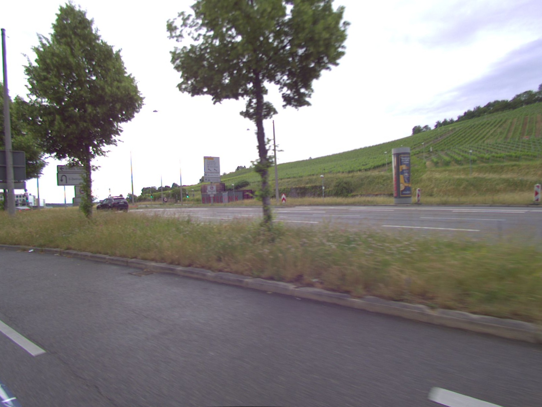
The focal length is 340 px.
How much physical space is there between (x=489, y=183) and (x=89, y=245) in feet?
156

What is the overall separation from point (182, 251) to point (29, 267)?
4308 millimetres

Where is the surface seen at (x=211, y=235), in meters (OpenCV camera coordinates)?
(-1.54, 0.79, 8.63)

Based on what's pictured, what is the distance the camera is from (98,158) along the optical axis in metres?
16.6

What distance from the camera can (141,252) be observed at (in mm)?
9015

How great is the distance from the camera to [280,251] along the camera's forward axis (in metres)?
6.95

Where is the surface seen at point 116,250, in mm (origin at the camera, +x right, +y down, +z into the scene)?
(-4512, 1339, 9608)

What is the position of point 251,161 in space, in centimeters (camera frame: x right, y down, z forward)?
(-50, -102, 850)

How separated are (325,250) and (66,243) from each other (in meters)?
9.51

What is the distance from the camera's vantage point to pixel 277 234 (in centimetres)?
723

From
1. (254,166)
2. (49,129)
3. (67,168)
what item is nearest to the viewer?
(254,166)

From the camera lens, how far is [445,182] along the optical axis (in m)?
48.2

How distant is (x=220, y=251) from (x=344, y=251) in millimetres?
3016

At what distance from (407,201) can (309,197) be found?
120 feet

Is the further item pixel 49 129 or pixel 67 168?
pixel 67 168

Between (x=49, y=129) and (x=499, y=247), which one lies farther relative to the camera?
(x=49, y=129)

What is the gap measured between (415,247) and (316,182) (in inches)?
2513

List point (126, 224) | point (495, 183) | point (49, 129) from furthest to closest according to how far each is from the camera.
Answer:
point (495, 183)
point (49, 129)
point (126, 224)

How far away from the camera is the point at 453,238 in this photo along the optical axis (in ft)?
22.4

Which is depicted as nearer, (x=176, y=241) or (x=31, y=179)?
(x=176, y=241)

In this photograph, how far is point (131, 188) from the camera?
69.2 meters

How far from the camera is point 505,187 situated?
140 feet

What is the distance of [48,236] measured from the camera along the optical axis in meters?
12.7
